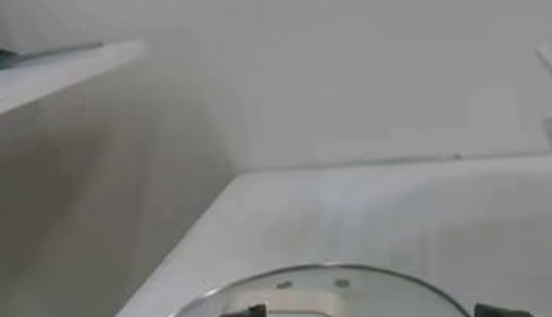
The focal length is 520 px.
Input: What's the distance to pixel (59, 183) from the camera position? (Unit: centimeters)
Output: 88.7 cm
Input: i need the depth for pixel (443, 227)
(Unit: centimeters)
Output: 53.1 cm
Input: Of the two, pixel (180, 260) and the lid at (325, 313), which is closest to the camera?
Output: the lid at (325, 313)
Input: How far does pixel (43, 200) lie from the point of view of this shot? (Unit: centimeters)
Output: 90.7 cm
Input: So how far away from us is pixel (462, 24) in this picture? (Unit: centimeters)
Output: 63.8 cm
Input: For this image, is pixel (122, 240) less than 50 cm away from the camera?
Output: no
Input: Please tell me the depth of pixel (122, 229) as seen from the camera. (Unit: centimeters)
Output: 88.9 cm
